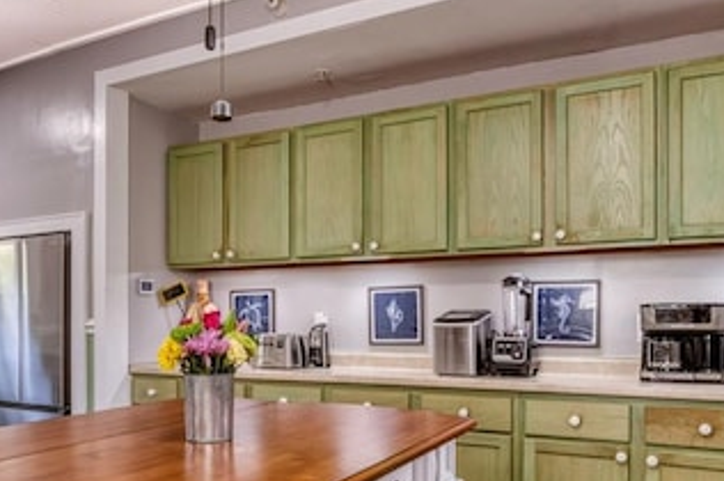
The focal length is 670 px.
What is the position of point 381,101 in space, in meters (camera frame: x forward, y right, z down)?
(4.14, 0.10, -0.82)

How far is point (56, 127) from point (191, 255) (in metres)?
1.22

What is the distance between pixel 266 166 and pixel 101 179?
1.00 metres

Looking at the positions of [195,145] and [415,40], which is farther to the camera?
[195,145]

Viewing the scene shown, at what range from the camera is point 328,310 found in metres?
4.15

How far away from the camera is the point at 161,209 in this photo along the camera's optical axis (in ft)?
14.2

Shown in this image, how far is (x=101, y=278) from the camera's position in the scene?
3.93m

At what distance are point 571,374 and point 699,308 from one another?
2.31 ft

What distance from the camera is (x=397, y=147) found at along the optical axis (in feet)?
12.0

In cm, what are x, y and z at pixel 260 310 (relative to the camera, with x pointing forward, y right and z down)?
(436, -69, 47)

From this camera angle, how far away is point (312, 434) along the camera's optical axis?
1.69 meters

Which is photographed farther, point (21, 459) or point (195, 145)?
point (195, 145)

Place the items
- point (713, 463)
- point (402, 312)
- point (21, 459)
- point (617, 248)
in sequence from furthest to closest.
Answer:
point (402, 312) → point (617, 248) → point (713, 463) → point (21, 459)

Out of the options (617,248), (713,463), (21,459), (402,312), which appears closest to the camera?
(21,459)

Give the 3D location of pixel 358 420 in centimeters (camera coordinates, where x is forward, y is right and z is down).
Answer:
(191, -1, 53)

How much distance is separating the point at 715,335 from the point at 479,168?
132 cm

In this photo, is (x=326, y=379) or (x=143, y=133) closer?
(x=326, y=379)

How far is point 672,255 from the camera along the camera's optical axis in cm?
332

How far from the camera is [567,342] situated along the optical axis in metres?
3.48

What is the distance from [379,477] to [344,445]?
0.77 feet

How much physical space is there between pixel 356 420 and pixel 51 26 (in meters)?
3.27

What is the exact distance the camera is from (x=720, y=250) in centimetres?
322

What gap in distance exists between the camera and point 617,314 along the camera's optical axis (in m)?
3.41
